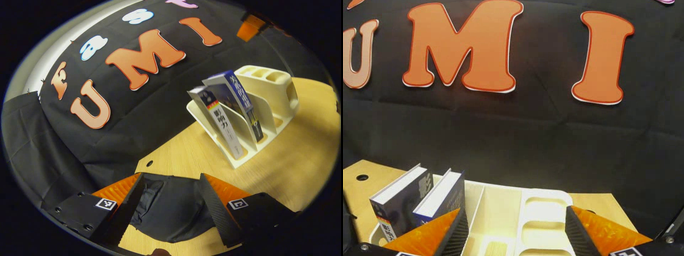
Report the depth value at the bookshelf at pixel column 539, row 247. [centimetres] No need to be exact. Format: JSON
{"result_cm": 23}
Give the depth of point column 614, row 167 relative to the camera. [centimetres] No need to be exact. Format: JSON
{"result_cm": 58}
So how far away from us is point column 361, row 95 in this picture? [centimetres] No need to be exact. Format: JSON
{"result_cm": 58}
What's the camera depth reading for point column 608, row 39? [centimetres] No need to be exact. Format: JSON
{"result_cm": 43}
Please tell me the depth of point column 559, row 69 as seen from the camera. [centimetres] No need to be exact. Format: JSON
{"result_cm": 48}
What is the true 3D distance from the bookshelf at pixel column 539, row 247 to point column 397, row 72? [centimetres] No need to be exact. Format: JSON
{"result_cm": 65}
